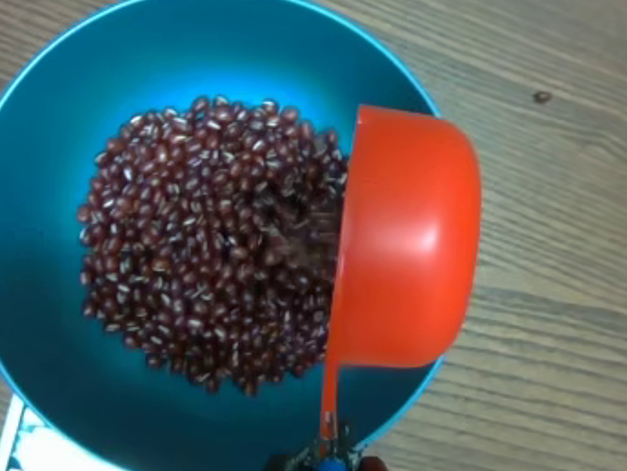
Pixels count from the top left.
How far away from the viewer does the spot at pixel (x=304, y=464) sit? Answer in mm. 83
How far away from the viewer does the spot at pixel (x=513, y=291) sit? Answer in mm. 310
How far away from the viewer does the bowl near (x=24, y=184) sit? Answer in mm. 213
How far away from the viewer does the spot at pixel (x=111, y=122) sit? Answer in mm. 240
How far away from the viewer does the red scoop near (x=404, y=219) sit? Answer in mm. 116
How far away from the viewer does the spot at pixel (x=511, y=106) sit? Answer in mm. 313
